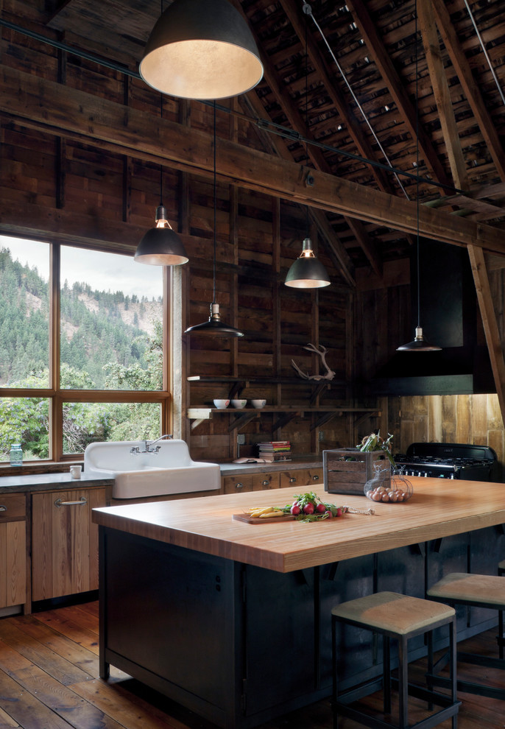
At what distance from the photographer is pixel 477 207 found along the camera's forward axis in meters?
5.33

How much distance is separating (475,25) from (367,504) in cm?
381

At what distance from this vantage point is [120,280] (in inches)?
217

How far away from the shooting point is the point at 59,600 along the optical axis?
442 cm

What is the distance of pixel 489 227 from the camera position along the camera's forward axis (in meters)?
5.89

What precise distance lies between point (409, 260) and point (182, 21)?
521 cm

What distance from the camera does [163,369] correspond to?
5766mm

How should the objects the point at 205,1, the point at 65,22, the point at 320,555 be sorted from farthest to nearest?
the point at 65,22 > the point at 320,555 > the point at 205,1

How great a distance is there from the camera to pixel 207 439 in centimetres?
586

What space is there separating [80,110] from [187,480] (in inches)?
104

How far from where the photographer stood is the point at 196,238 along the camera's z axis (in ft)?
19.1

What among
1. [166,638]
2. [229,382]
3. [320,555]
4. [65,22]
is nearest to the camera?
[320,555]

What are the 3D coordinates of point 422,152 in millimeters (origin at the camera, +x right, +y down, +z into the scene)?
(1582, -1965, 5992)

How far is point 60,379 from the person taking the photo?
5.09m

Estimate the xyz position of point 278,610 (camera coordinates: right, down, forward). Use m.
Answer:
(0.11, 1.01, 2.66)

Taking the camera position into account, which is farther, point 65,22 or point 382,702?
point 65,22

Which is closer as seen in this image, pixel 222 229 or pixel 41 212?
pixel 41 212

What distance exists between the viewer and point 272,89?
615 centimetres

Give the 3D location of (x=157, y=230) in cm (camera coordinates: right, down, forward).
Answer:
(-60, -85, 409)

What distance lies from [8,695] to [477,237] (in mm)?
4952

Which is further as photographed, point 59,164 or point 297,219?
point 297,219

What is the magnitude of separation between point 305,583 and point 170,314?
3.43m

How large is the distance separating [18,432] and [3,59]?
2.73m
